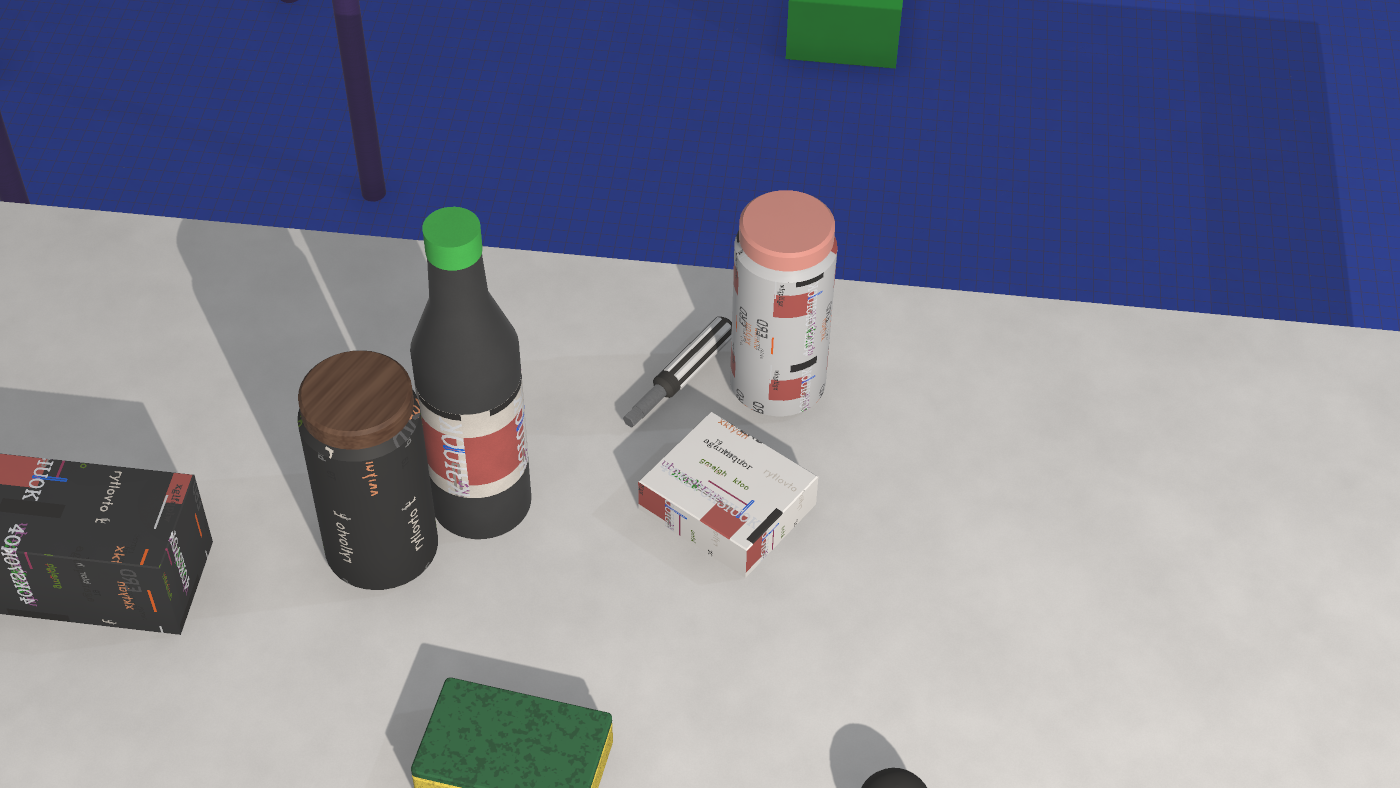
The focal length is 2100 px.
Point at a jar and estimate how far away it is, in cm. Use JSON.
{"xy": [782, 302], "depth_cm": 122.6}
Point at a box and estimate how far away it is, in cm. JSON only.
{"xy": [727, 493], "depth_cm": 123.7}
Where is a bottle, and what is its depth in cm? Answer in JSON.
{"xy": [469, 387], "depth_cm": 114.4}
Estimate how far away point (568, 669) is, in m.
1.189
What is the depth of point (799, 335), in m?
1.250
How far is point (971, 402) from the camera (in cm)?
132.2
